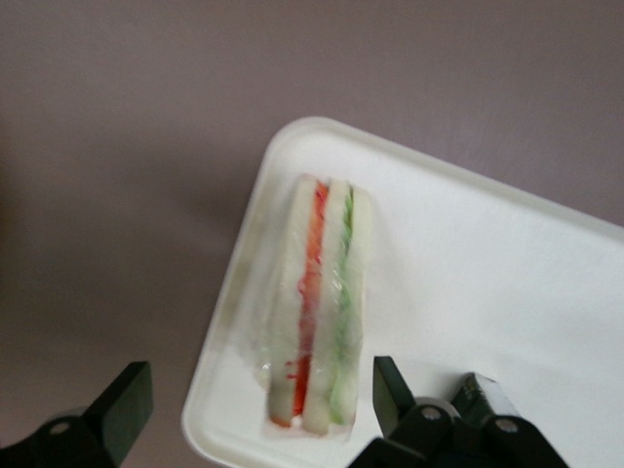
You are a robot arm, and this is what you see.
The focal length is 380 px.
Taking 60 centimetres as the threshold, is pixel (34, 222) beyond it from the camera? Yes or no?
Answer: no
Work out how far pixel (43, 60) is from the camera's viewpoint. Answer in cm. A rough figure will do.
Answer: roughly 27 centimetres
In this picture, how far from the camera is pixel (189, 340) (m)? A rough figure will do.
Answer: roughly 0.29 metres
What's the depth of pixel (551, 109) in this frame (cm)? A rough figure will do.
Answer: roughly 24 centimetres
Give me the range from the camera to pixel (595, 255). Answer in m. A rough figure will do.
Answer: roughly 0.25 metres
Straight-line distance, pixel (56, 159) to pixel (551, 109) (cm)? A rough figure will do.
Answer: roughly 35 centimetres
